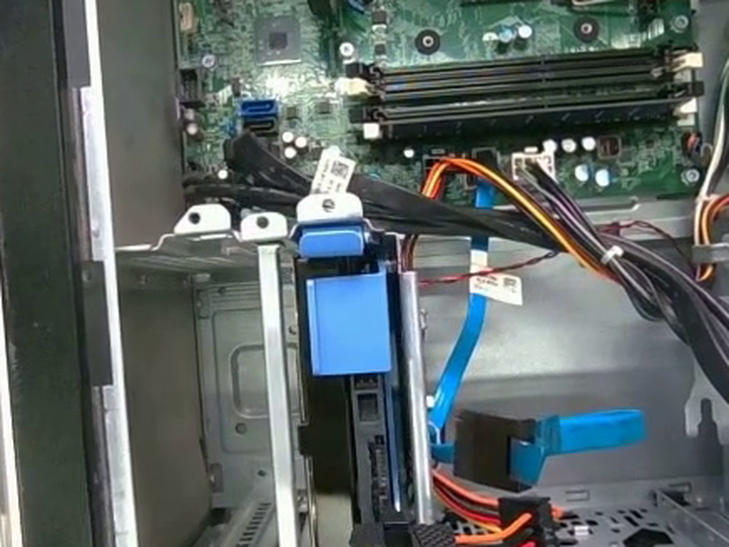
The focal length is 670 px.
Of the spot at pixel (183,209) and the spot at pixel (47,444), the one sitting further away is the spot at pixel (183,209).
From where the picture was taken, the spot at pixel (540,541) is about 7 inches away.
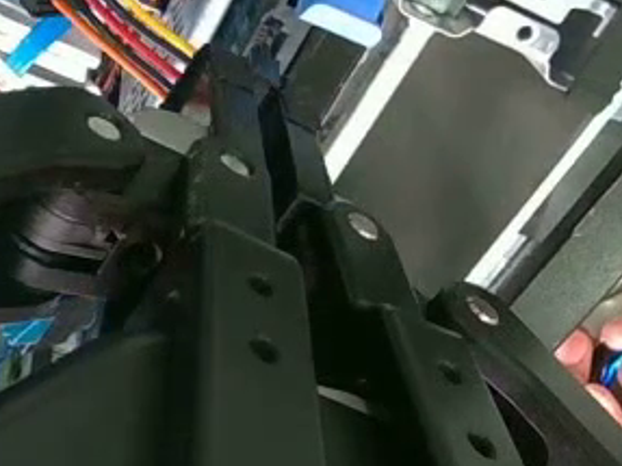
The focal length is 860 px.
Of the spot at pixel (150,360) and the spot at pixel (350,259), the one sitting further away is the spot at pixel (350,259).
From where the picture was taken, the spot at pixel (332,81) is about 7 inches away.
